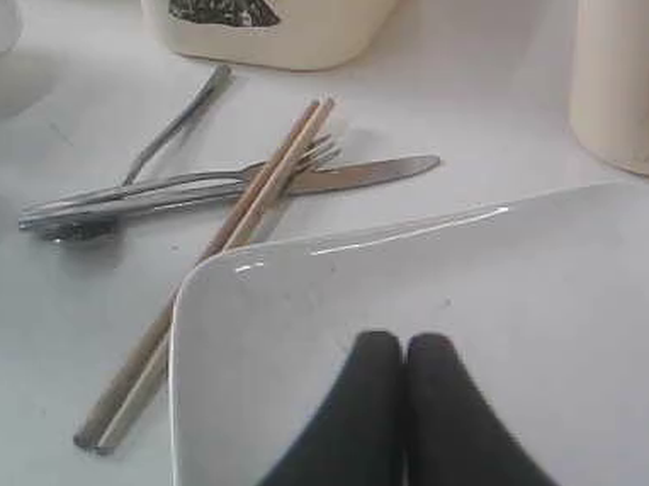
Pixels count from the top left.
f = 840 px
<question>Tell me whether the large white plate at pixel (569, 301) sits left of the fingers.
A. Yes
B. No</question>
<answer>B</answer>
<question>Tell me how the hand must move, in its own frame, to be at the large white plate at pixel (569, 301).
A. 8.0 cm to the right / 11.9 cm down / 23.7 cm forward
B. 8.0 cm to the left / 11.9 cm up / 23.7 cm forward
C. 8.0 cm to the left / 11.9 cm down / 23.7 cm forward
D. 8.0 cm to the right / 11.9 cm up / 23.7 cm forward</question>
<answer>A</answer>
